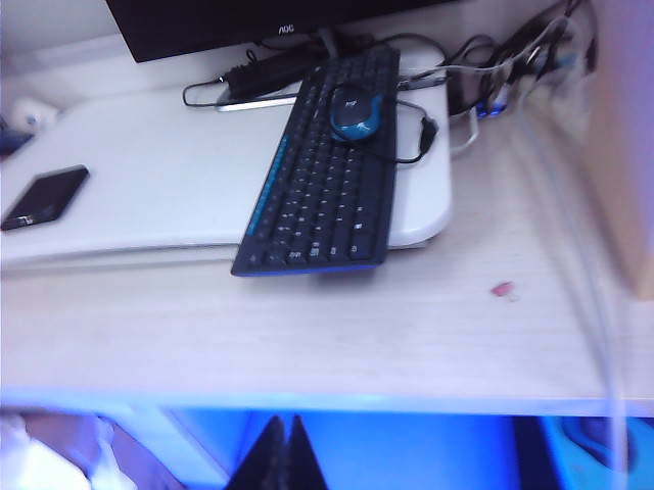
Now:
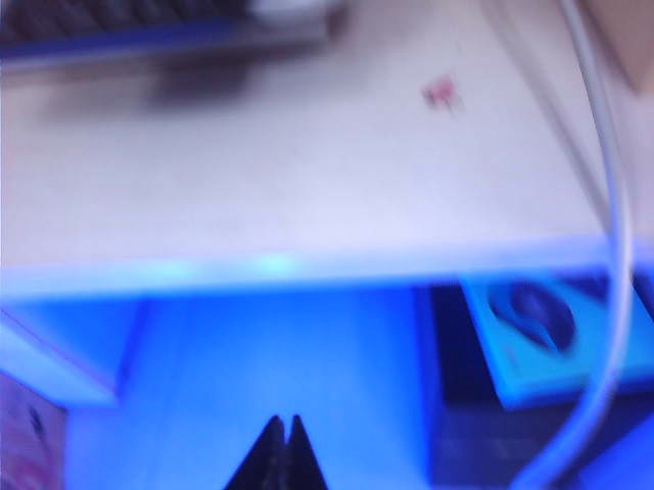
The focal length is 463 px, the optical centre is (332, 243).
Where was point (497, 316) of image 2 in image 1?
[568, 439]
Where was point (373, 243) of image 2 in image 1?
[459, 393]
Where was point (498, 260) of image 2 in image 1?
[538, 409]
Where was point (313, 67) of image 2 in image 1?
[417, 266]
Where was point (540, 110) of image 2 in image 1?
[567, 307]
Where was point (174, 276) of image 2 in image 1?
[337, 404]
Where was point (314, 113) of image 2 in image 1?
[419, 300]
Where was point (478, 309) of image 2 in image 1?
[550, 432]
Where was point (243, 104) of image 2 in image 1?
[374, 290]
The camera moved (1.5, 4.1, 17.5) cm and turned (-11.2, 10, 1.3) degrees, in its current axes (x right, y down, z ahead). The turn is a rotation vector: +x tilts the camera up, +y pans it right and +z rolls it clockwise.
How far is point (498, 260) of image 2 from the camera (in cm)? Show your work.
In image 1: (538, 409)
Lens distortion: small
With the camera's turn undone = (538, 409) rotated by (11.2, -10, -1.3) degrees = (442, 302)
Disparity in x = 442 - 498 = -56 px
Pixels from centre = 442 - 332 = 110 px
Depth = (focal length · move right - pixels from centre · move ahead) / disparity = (463 · 1.5 - 110 · 17.5) / (-56) = (694.5 - 1925) / (-56) = -1230.5 / (-56) = 22.0 cm
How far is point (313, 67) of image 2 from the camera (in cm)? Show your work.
In image 1: (417, 266)
Lens distortion: small
With the camera's turn undone = (417, 266) rotated by (11.2, -10, -1.3) degrees = (335, 174)
Disparity in y = 174 - 67 = 107 px
Pixels from centre = 174 - 243 = -69 px
Depth = (focal length · move down - pixels from centre · move ahead) / disparity = (463 · 4.1 - (-69) · 17.5) / 107 = (1898.3 - (-1207.5)) / 107 = 3105.8 / 107 = 29.0 cm
